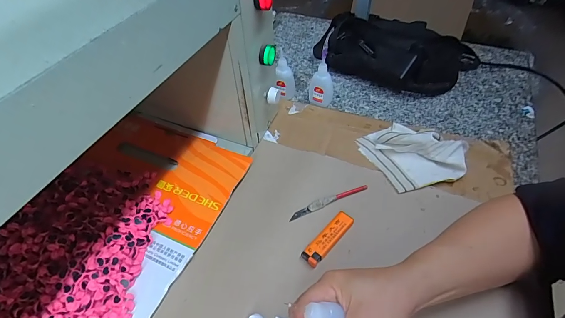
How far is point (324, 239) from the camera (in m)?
0.394
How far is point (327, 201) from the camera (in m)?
0.436
